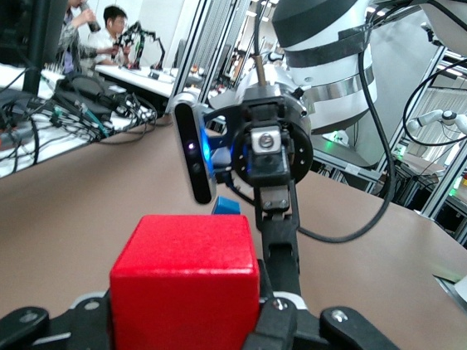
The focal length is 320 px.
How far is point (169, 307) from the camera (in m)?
0.106
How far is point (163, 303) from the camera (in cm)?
10.6
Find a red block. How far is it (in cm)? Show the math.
Position in the image: (184, 274)
Opposite edges: (110, 282), (258, 282)
Apparent size = 258 - 110 = 148 px
True size ≈ 4.9 cm
Depth = focal length × true size / apparent size = 320 × 4.9 / 148 = 10.6 cm
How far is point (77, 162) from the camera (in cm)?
72.0
